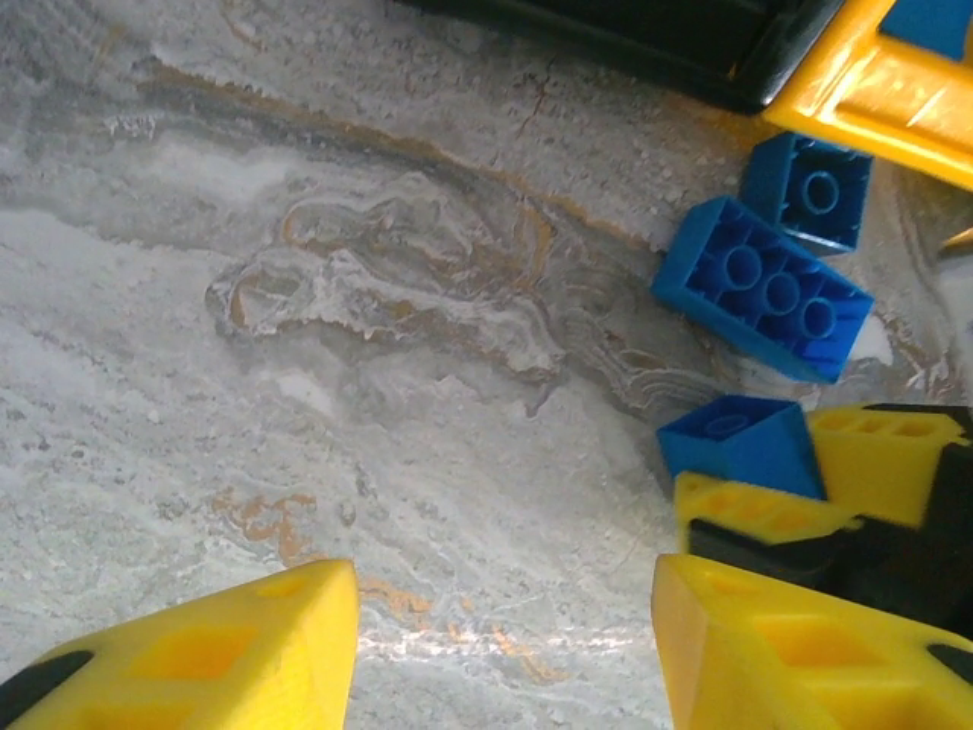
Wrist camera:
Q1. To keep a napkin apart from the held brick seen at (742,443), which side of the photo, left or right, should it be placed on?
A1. Left

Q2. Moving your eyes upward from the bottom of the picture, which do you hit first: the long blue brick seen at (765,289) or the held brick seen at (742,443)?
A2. The held brick

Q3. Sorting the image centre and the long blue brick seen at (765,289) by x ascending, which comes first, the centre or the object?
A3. The centre

